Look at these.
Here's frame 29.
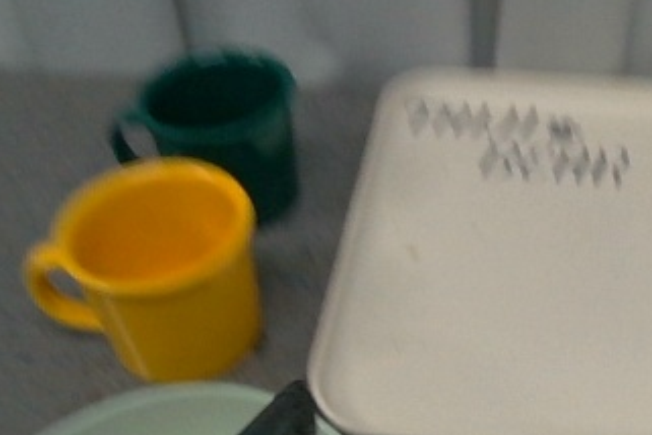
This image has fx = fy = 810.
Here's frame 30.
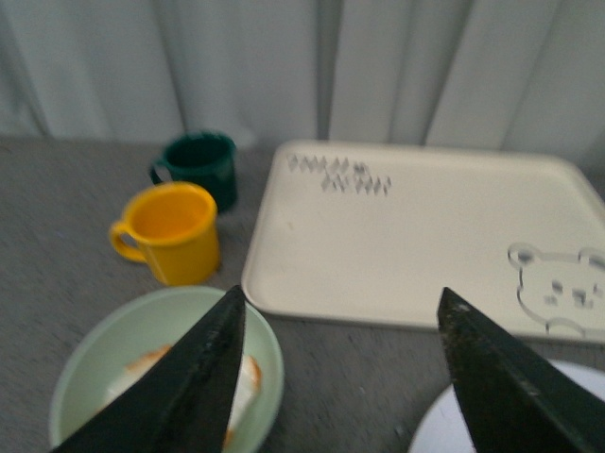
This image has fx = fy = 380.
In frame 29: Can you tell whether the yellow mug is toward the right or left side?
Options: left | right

left

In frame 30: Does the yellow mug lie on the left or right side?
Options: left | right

left

